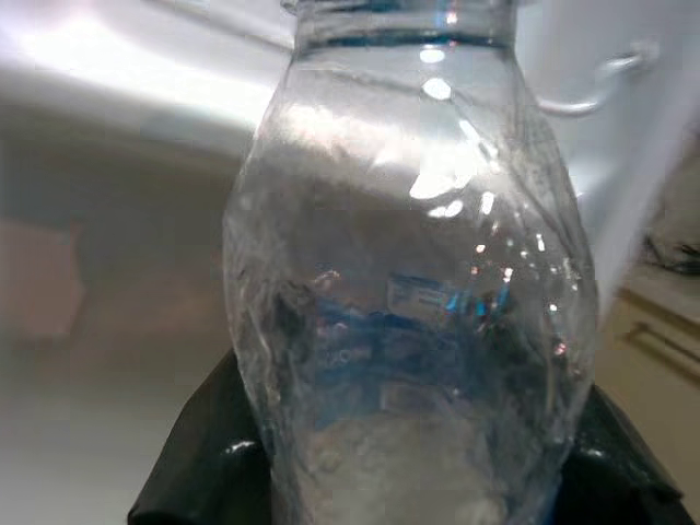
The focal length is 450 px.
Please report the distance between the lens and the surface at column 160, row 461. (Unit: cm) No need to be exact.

About 6 centimetres.

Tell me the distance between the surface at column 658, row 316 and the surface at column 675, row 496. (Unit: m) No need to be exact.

About 0.97 metres, straight-line.

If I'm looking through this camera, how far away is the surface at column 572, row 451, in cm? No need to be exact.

7 centimetres, roughly.

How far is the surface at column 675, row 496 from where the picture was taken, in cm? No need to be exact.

Looks like 6 centimetres.

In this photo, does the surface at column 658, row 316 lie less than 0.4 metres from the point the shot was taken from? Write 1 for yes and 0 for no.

0

